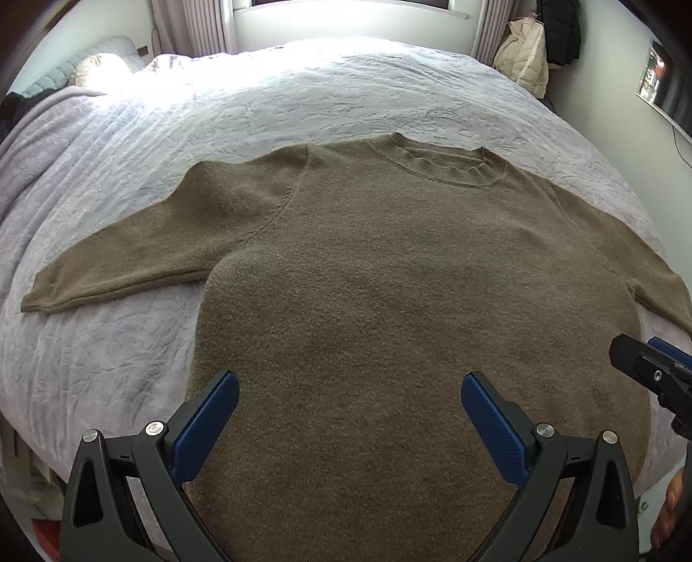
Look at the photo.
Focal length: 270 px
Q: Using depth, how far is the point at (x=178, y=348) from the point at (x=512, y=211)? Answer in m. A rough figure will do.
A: 0.33m
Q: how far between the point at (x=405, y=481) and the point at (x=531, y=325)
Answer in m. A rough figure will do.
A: 0.14m
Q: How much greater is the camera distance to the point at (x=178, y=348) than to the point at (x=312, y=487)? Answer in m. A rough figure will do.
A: 0.04m
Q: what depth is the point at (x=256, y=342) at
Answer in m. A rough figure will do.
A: 0.15m
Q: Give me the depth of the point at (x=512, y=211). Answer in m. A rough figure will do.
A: 0.23m
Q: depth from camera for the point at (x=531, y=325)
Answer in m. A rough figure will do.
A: 0.16m
